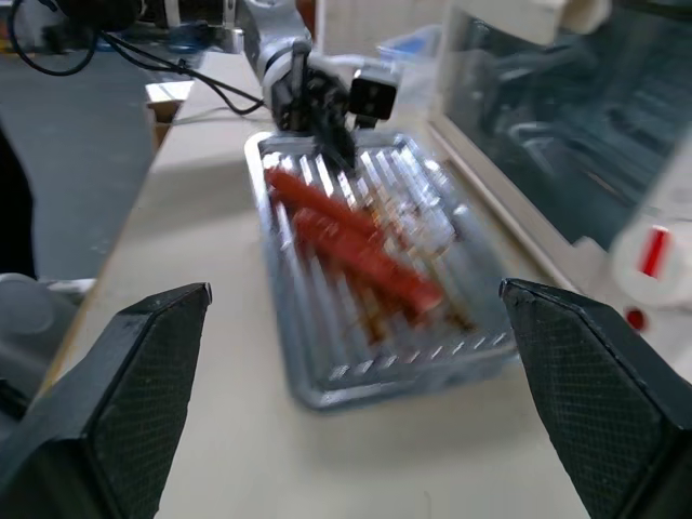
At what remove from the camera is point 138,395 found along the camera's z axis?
2.58 inches

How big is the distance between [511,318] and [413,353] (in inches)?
5.46

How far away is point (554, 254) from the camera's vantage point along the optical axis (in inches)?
11.08

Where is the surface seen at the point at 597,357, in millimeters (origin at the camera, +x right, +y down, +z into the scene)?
(42, 16, 68)

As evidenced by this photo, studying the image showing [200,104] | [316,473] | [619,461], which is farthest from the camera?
[200,104]

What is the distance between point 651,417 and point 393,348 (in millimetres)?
179

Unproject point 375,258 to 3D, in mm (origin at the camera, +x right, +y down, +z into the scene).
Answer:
(22, 0, 262)

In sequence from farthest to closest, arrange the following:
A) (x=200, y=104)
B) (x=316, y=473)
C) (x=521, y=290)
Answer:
(x=200, y=104) > (x=316, y=473) > (x=521, y=290)

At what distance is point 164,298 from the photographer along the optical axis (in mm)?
84

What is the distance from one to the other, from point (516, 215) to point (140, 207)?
11.79 inches

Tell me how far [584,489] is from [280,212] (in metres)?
0.24

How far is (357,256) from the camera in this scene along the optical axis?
0.868ft

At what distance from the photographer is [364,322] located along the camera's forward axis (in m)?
0.25

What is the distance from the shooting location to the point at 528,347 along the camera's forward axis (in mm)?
91

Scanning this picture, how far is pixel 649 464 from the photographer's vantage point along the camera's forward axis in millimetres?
58

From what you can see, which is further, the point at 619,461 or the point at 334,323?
the point at 334,323

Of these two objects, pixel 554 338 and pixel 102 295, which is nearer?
pixel 554 338

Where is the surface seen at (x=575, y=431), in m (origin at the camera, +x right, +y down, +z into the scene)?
(0.041, 0.030, 0.073)

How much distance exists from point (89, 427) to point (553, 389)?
0.254ft

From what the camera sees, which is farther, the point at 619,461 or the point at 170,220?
the point at 170,220

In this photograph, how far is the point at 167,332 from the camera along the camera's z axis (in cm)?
7.7

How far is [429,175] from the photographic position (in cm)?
35.7

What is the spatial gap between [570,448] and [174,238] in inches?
11.75
